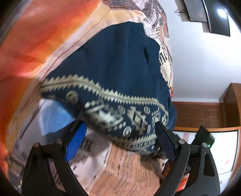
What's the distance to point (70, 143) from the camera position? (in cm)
6.5
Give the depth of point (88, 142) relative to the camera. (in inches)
3.9
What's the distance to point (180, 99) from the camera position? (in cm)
211.8
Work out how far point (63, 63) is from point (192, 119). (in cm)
237.2
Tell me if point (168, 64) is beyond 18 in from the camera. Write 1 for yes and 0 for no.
0
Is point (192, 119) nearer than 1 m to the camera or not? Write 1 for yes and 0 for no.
0
